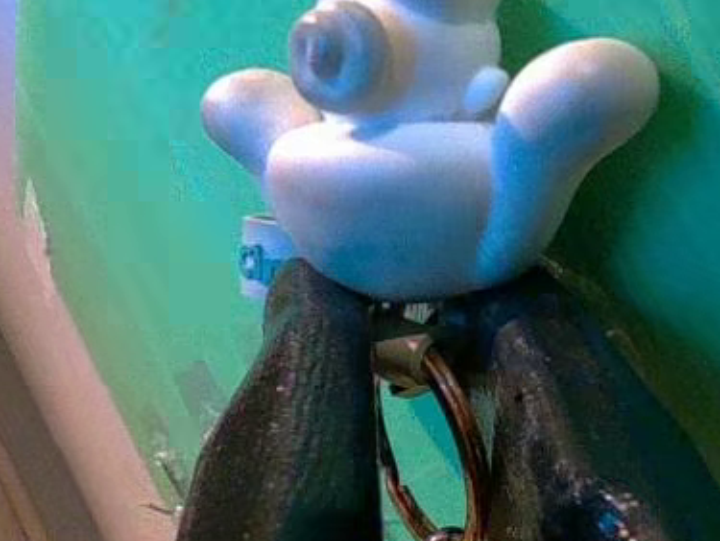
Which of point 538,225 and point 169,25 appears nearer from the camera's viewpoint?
point 538,225

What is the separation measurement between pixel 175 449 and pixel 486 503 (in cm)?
27.0

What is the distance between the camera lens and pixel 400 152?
81 mm

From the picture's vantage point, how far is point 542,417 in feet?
0.227

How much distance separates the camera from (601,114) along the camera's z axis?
0.074 meters

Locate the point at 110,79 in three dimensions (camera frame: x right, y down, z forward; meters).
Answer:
(-0.067, -0.051, 0.205)

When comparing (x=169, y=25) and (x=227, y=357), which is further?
(x=227, y=357)

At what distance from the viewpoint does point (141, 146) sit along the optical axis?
8.20 inches

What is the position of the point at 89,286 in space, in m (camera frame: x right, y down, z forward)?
(-0.122, 0.007, 0.349)

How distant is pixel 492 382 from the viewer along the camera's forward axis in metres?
0.080

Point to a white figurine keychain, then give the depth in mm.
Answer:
(411, 165), 80 mm

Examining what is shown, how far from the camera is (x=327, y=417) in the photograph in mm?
69

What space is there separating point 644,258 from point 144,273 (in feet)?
0.661

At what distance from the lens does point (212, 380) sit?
24.7 centimetres

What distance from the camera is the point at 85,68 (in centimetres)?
22.0

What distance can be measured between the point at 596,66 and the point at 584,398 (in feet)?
0.102

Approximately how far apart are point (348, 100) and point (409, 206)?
0.042 ft

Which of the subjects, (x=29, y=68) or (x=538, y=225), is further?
(x=29, y=68)

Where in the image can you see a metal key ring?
(434, 463)
